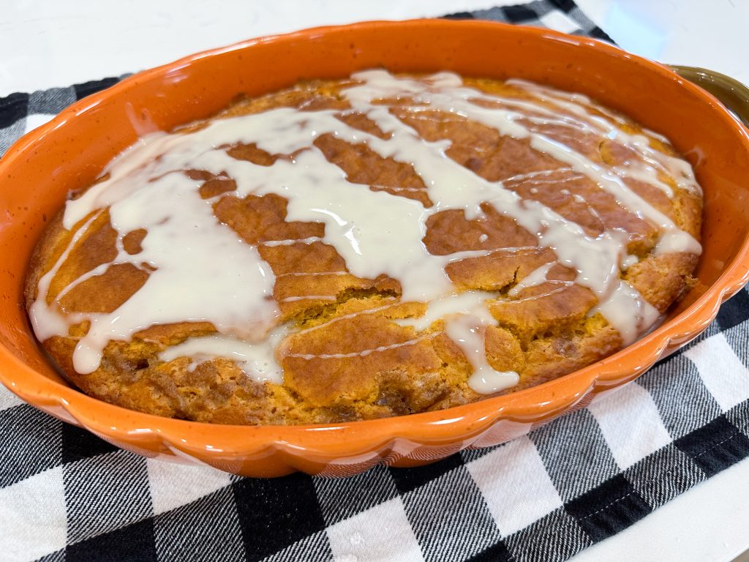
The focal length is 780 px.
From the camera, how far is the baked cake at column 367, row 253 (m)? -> Approximately 0.285 m
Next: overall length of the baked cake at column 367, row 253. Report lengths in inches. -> Approximately 9.8 in
